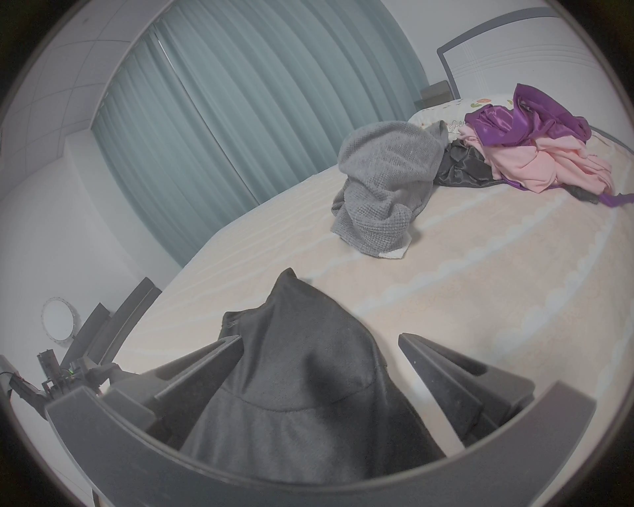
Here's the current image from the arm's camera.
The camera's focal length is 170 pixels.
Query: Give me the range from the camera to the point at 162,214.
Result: 1582 millimetres or so.
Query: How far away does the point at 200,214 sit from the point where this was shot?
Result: The point at 200,214 sits about 1562 millimetres away.
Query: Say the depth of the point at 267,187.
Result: 1372 millimetres from the camera.
